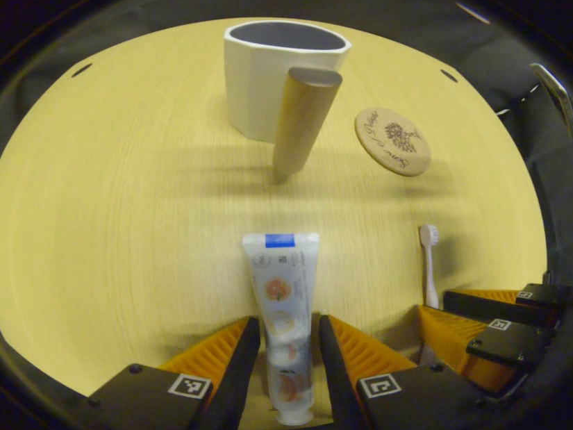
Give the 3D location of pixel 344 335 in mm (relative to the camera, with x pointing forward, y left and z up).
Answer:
(106, -34, -78)

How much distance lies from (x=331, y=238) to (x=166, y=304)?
0.126 metres

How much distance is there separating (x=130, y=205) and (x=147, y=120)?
0.094 metres

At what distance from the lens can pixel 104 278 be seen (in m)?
0.117

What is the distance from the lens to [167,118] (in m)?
0.161

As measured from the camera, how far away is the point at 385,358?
0.078 meters

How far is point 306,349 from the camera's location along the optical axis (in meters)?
0.112

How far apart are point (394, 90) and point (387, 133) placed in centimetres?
10.6

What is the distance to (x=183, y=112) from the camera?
0.164 metres

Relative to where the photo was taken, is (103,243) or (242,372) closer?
(242,372)

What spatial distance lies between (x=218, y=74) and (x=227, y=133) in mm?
102

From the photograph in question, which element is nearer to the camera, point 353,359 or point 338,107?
point 353,359

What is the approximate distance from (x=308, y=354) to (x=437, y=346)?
0.093 m

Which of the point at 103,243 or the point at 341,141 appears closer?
the point at 103,243

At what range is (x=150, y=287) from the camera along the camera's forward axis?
0.123m

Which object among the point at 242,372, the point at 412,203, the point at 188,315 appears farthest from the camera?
the point at 412,203

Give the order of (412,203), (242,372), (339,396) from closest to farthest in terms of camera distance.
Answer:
(339,396), (242,372), (412,203)

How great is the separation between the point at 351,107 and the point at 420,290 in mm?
203

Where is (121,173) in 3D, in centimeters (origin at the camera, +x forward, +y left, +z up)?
(14.1, 13.3, 4.2)

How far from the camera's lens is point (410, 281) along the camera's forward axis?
5.95 inches

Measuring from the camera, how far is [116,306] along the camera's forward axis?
0.113 metres

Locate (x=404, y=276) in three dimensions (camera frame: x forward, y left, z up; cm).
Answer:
(15.2, -9.4, -5.4)

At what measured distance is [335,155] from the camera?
0.563 ft
